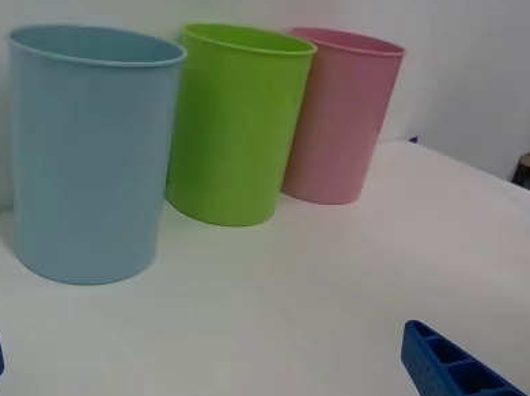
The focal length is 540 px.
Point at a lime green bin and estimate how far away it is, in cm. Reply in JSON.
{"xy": [237, 111], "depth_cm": 60.5}
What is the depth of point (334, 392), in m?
0.42
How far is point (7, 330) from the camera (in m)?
0.45
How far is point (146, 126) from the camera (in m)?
0.47
